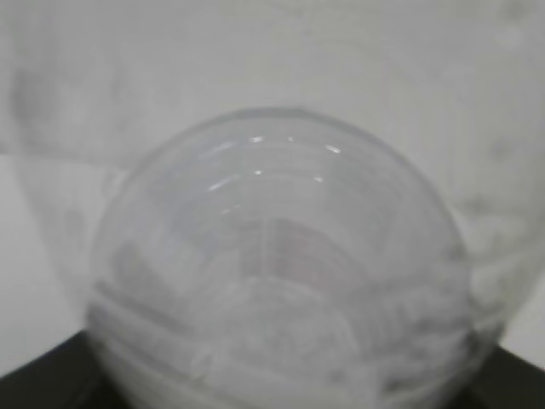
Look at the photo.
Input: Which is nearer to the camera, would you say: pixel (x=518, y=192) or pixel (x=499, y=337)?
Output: pixel (x=499, y=337)
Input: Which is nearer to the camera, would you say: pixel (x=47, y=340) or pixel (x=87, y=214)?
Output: pixel (x=47, y=340)
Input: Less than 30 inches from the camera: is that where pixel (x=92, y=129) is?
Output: Yes
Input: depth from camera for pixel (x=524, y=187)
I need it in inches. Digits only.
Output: 15.3
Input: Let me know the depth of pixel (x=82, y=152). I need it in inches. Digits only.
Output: 16.1
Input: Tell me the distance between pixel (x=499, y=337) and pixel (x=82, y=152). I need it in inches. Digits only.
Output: 15.3
